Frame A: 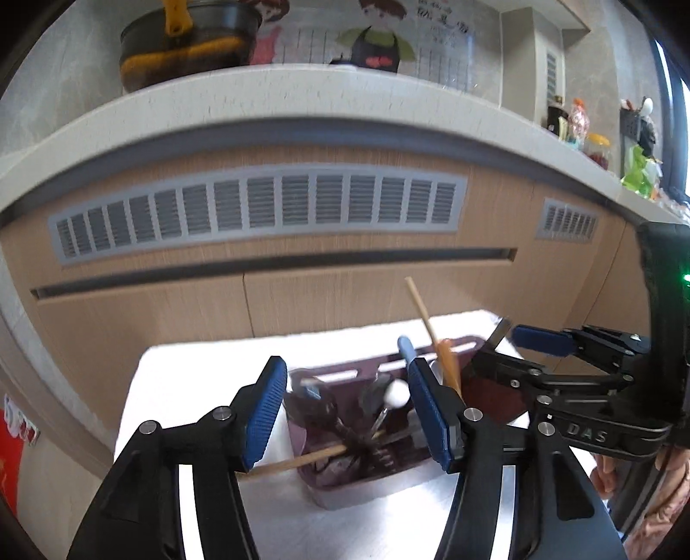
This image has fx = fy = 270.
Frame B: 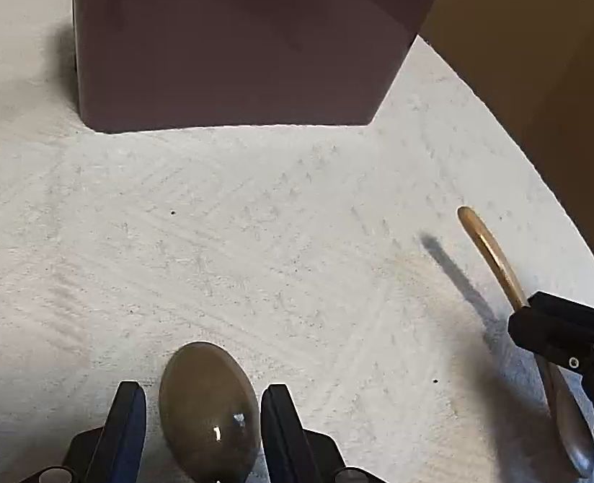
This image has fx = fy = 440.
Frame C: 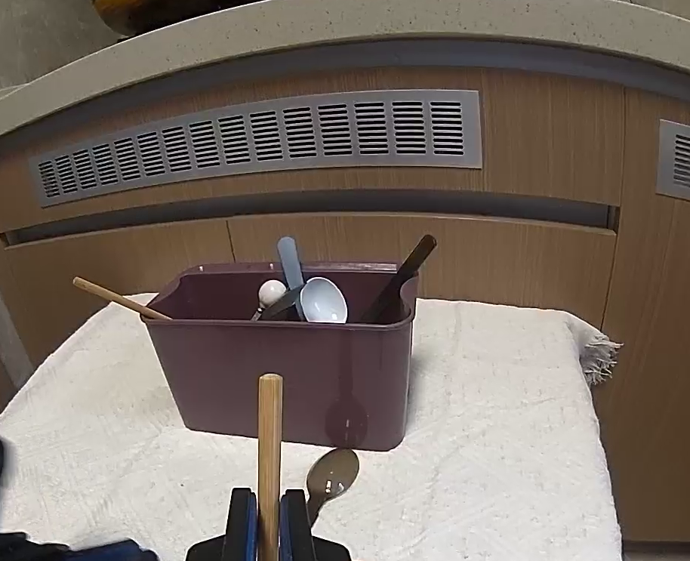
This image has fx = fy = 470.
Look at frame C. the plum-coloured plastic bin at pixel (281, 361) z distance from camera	11.6 in
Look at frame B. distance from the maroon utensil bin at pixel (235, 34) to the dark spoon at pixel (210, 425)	6.3 in
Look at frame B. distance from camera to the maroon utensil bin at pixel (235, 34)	7.3 in
